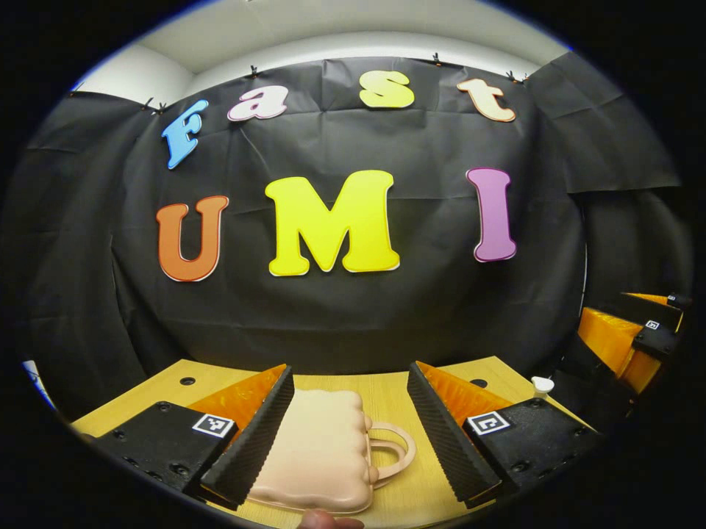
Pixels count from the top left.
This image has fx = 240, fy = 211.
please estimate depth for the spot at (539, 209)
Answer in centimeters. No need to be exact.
approx. 60cm
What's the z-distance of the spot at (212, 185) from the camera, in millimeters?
approx. 577mm
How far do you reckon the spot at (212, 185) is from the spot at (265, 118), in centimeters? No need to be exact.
approx. 30cm
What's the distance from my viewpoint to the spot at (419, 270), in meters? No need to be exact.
approx. 0.60m
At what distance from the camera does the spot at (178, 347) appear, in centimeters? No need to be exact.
approx. 59cm
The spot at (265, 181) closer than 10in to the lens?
no
